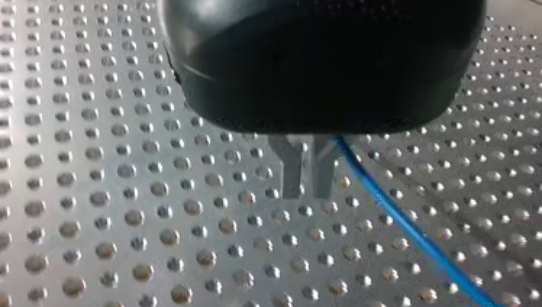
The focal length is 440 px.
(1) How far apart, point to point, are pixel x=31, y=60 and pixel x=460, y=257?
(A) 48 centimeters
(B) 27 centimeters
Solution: (B) 27 centimeters
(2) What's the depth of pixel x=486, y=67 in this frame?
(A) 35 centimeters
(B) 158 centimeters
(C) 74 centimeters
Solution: (A) 35 centimeters
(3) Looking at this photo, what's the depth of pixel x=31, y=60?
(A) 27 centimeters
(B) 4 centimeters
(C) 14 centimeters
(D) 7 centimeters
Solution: (A) 27 centimeters
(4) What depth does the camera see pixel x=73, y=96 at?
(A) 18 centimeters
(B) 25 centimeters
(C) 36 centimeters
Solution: (B) 25 centimeters
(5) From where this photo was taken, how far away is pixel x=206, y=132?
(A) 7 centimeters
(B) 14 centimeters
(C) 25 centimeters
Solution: (C) 25 centimeters
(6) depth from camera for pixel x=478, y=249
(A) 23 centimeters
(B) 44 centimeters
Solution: (A) 23 centimeters
